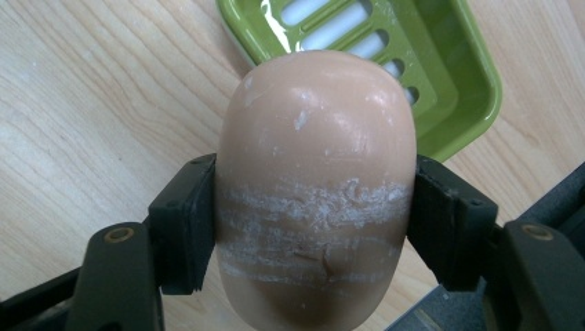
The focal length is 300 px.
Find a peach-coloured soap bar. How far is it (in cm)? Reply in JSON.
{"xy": [318, 151], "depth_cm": 6.9}
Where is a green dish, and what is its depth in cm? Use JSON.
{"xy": [425, 29], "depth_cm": 14.4}
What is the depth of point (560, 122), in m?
0.185
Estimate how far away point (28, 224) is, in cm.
15.9
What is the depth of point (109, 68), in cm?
14.7
